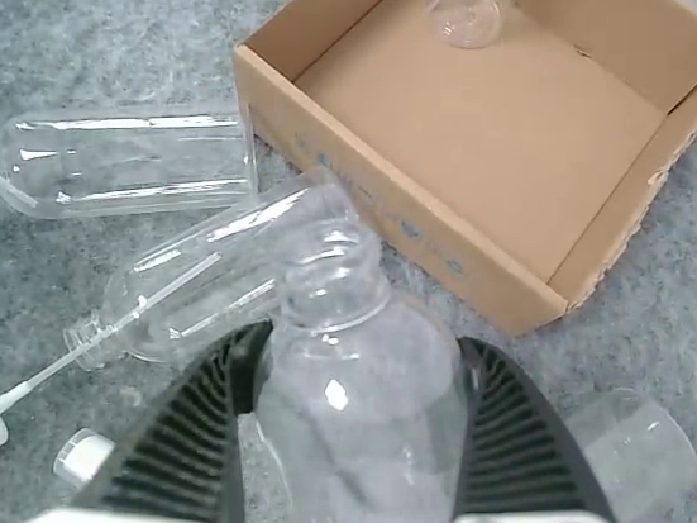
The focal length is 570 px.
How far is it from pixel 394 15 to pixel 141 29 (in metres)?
0.128

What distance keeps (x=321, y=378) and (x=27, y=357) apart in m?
0.154

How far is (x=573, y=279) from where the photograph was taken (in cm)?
21.8

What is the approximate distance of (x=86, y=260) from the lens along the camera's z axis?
24.0cm

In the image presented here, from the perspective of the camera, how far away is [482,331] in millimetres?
244

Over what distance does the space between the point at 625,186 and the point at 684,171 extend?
5.3 cm

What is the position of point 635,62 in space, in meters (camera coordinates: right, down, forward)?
(0.147, -0.102, 0.285)

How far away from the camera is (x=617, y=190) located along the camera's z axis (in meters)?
0.262

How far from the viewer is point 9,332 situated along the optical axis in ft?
0.748

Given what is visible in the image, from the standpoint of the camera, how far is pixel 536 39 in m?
0.302

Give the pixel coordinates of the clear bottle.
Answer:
(351, 419)

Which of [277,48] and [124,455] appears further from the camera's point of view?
[277,48]

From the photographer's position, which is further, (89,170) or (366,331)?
(89,170)

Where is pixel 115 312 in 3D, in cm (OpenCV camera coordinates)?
(-9.1, 2.0, 22.9)

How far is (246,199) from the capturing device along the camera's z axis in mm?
253

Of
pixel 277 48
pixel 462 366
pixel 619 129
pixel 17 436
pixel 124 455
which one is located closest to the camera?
pixel 124 455

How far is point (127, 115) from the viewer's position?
266 millimetres

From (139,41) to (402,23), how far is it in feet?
0.435
